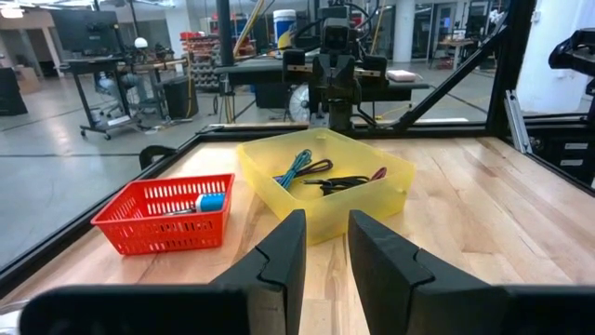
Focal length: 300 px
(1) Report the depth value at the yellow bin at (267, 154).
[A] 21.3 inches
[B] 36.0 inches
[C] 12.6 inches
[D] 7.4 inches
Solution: [A] 21.3 inches
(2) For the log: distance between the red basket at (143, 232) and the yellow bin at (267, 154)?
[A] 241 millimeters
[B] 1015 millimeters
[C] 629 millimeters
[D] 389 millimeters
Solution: [A] 241 millimeters
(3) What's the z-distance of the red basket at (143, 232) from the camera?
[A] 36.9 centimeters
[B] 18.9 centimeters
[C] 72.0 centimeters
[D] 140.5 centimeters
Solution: [A] 36.9 centimeters
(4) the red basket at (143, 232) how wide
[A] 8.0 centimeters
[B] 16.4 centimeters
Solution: [B] 16.4 centimeters
